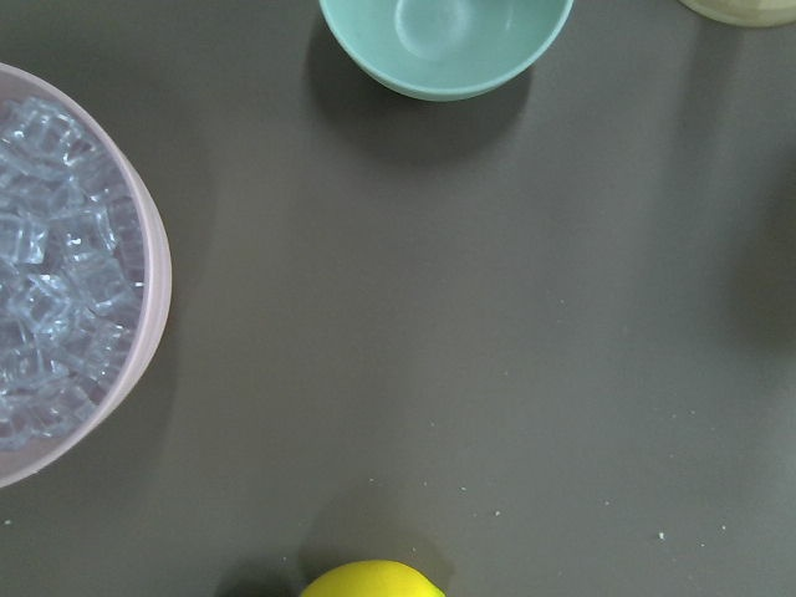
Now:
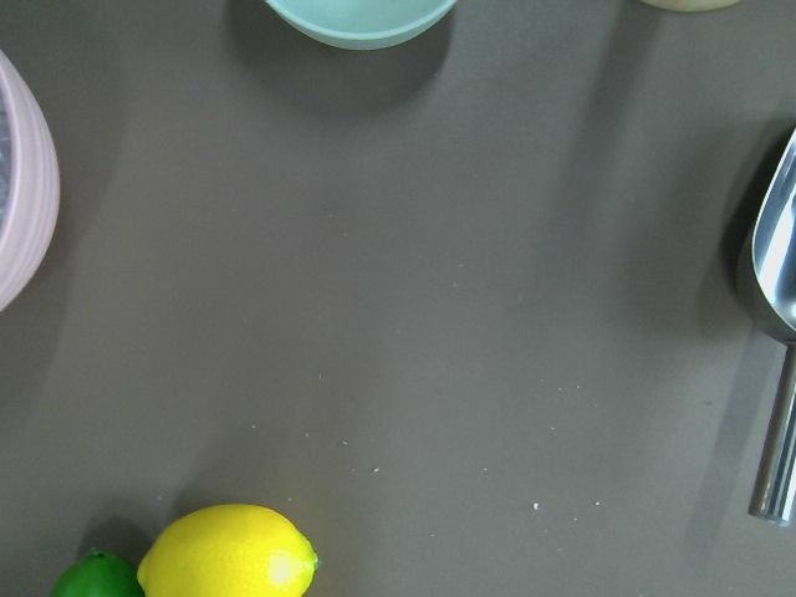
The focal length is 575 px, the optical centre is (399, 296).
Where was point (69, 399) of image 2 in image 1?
[188, 469]
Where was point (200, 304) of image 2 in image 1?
[308, 363]
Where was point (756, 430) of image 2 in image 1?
out of view
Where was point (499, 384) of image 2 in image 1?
[613, 417]
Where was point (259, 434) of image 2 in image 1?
[378, 487]
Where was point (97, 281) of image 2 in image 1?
[205, 350]
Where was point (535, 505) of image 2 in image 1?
[661, 534]
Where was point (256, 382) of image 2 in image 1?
[370, 435]
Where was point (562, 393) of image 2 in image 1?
[678, 420]
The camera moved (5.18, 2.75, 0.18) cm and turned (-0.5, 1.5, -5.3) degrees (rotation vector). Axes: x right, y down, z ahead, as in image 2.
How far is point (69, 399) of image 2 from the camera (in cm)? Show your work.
Same point in image 1: (188, 469)
Lens distortion: small
Without the rotation = (188, 469) rotated by (0.5, -1.5, 5.3) degrees = (156, 444)
Disparity in x = 156 - 69 = 87 px
Pixels from centre = 156 - 399 = -243 px
Depth = (focal length · move right - pixels from centre · move ahead) / disparity = (575 · 5.18 - (-243) · 0.18) / 87 = (2978.5 - (-43.74)) / 87 = 3022.24 / 87 = 34.7 cm
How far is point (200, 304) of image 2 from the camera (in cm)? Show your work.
Same point in image 1: (308, 363)
Lens distortion: small
Without the rotation = (308, 363) rotated by (0.5, -1.5, 5.3) degrees = (287, 349)
Disparity in x = 287 - 200 = 87 px
Pixels from centre = 287 - 399 = -112 px
Depth = (focal length · move right - pixels from centre · move ahead) / disparity = (575 · 5.18 - (-112) · 0.18) / 87 = (2978.5 - (-20.16)) / 87 = 2998.66 / 87 = 34.5 cm
